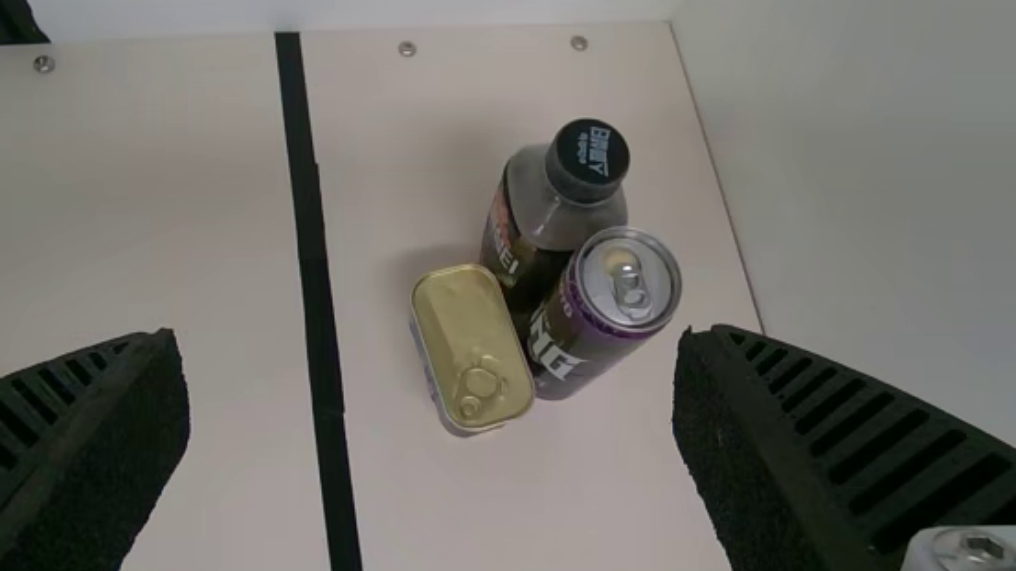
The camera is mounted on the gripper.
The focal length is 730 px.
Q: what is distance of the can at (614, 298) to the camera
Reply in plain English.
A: Along the camera's viewing axis, the can at (614, 298) is 34.8 centimetres out.
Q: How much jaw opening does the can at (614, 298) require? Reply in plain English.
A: The real-world width of the can at (614, 298) is close to 5.1 centimetres.
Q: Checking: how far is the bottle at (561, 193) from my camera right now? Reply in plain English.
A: The bottle at (561, 193) has a depth from the camera of 36.6 centimetres.
